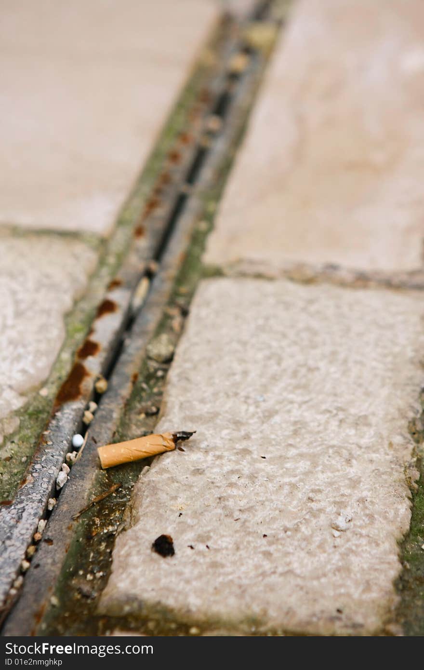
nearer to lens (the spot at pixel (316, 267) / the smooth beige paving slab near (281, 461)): The smooth beige paving slab near (281, 461).
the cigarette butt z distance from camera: 276 millimeters.
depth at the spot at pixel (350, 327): 314 millimeters.
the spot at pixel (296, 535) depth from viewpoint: 256 millimeters.
